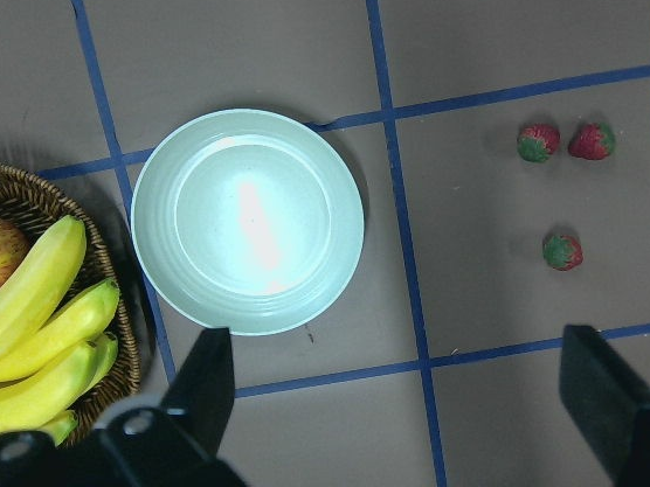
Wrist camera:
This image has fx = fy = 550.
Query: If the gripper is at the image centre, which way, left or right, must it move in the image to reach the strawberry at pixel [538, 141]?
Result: right
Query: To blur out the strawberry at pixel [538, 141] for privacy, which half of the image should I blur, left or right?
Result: right
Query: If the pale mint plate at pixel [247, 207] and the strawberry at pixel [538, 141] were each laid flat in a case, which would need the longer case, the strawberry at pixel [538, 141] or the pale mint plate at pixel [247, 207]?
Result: the pale mint plate
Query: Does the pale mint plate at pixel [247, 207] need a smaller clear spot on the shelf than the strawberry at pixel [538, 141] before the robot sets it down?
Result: no
